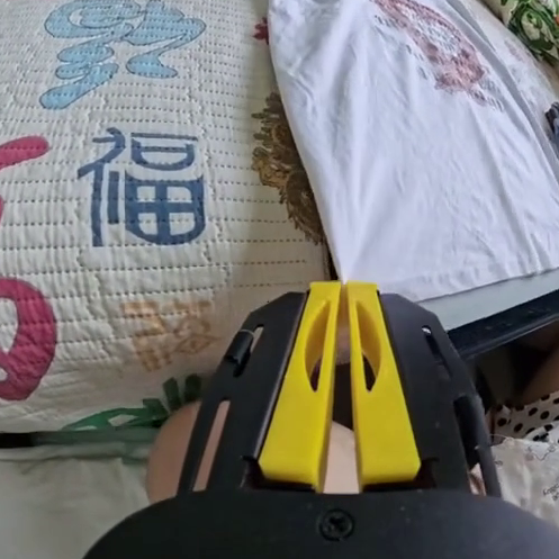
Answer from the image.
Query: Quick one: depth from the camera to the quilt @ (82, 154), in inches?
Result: 9.1 inches
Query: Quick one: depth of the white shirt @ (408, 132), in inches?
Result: 14.3 inches
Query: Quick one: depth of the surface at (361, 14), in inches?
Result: 16.4 inches
